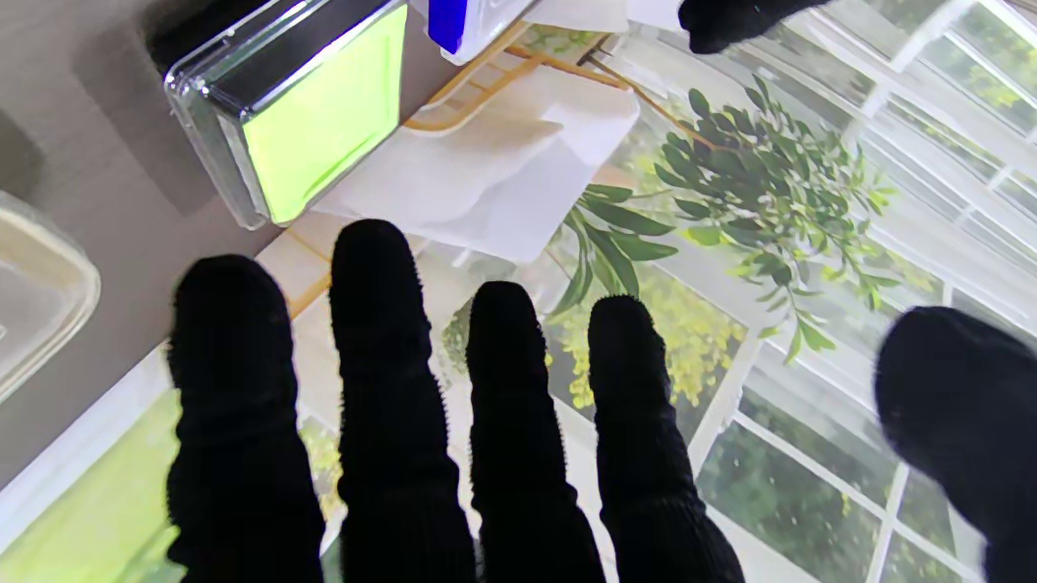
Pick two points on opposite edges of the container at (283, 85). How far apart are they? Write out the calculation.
Physical size ≈ 14.5 cm
Edge pixels: (194, 149), (406, 13)
Size in the image = √((406 − 194)² + (149 − 13)²) = 252 px
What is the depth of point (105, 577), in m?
0.401
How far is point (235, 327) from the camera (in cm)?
8.5
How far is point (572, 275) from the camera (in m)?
0.535
